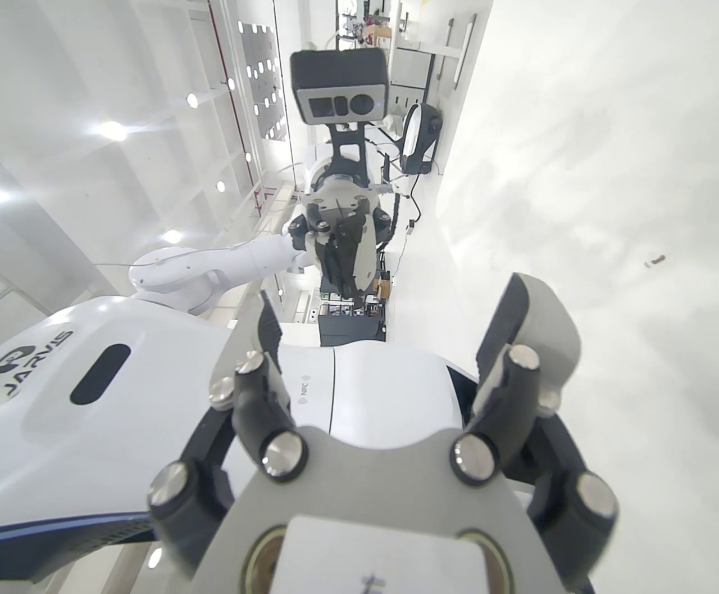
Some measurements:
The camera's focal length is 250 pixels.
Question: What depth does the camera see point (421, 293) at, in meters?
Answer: 3.041

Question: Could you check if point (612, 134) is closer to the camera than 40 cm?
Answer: Yes.

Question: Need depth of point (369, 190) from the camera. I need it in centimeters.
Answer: 24.7

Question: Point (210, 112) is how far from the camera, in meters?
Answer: 5.061

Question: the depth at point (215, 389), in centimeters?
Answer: 8.0

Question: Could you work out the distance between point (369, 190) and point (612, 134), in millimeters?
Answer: 205

